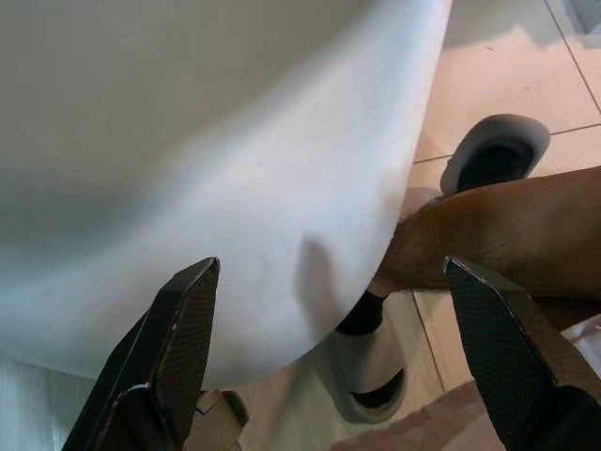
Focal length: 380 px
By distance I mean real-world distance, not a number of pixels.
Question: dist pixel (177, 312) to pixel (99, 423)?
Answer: 0.024 m

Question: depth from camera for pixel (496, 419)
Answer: 0.083 m

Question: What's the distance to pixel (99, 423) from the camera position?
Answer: 0.061 m

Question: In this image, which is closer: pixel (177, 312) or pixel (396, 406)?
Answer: pixel (177, 312)

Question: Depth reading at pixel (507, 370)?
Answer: 0.080 m

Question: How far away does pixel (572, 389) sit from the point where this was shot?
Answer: 0.066 m

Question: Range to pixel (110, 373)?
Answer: 0.068 m

